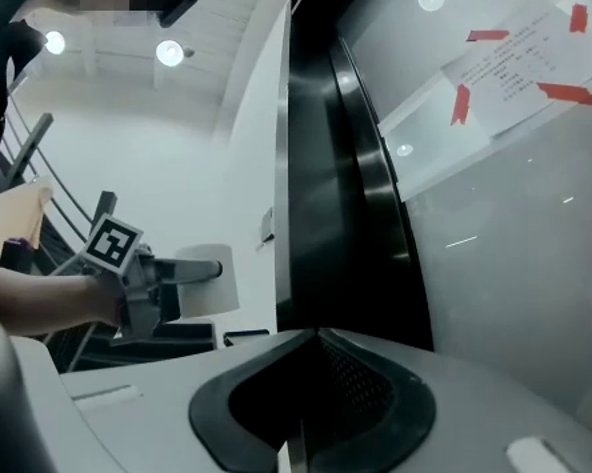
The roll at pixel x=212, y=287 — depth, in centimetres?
It's about 27.1 cm away.
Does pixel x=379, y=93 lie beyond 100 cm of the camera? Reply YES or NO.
NO
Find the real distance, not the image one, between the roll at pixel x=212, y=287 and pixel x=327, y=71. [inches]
Around 34.5 in, point to point.
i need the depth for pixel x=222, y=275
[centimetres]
27.9 cm.
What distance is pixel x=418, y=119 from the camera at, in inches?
Pixel x=418, y=119 sits about 14.3 in away.
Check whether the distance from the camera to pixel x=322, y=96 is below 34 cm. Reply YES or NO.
NO
